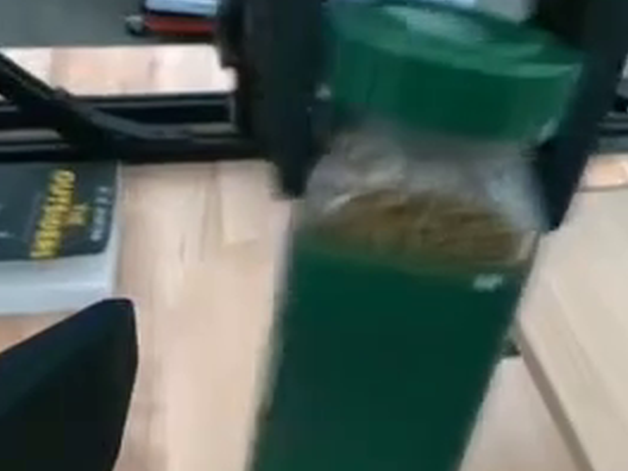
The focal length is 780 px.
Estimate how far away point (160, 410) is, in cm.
46.1
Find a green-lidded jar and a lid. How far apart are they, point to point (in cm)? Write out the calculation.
Green-lidded jar: at (417, 215), depth ≈ 12.1 cm
Lid: at (443, 70), depth ≈ 11.2 cm
Difference across the image ≈ 2.1 cm
Depth difference = 12.1 - 11.2 = 0.9 cm
Total distance = √(difference across the image² + depth difference²) = √(2.1² + 0.9²) = 2.3 cm
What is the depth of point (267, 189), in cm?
61.9
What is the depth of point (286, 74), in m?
0.128
